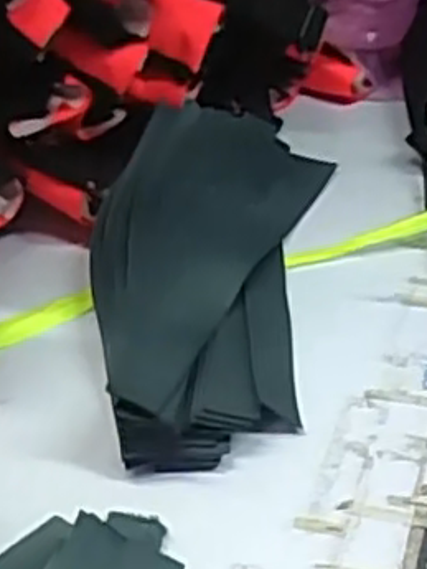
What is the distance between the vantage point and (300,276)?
0.838 m

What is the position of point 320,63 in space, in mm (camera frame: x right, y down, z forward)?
(111, -226, 1085)

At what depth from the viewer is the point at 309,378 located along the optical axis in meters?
0.723

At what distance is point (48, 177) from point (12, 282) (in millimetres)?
93

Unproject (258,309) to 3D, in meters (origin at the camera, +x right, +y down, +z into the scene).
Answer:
(0.034, 0.019, 0.770)

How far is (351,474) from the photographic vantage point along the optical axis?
2.128 ft

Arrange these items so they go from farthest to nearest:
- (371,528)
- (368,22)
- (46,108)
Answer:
(368,22)
(46,108)
(371,528)

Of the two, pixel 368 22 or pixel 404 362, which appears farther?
pixel 368 22

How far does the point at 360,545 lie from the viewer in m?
0.596

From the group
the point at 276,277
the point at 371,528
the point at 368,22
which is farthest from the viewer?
the point at 368,22

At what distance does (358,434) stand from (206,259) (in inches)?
8.43

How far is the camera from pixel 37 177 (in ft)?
2.807

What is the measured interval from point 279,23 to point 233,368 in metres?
0.427

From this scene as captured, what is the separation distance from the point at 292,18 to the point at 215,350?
0.416m

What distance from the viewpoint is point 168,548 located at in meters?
0.591

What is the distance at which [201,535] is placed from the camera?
60.2 centimetres

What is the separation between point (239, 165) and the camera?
970 mm

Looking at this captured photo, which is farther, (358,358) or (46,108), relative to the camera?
(46,108)

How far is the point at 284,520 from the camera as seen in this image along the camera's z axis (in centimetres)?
61.7

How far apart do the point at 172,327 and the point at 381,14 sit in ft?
1.720

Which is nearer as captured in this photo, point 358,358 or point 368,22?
point 358,358

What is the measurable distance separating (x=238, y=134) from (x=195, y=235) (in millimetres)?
184

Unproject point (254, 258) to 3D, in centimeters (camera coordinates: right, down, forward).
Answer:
(3.3, -2.1, 82.9)
